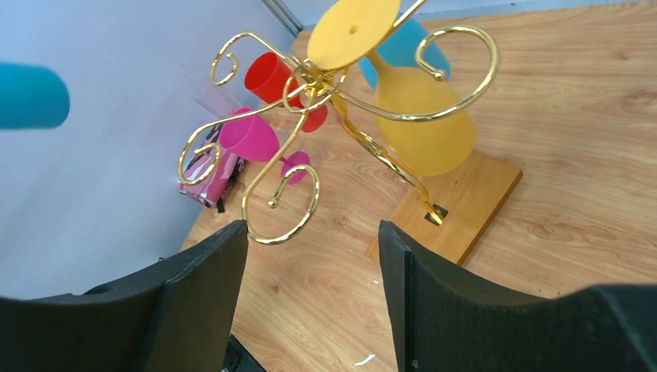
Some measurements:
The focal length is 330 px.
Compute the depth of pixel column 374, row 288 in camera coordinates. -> Roughly 49.0 cm
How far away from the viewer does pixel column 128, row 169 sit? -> Roughly 74.9 cm
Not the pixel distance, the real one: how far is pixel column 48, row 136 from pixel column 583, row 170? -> Roughly 88.1 cm
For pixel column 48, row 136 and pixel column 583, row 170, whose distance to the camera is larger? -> Pixel column 48, row 136
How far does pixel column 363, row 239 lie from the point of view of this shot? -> Roughly 53.4 cm
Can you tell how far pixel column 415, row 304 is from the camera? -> Roughly 8.8 cm
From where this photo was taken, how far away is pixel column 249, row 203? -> Roughly 73.7 cm
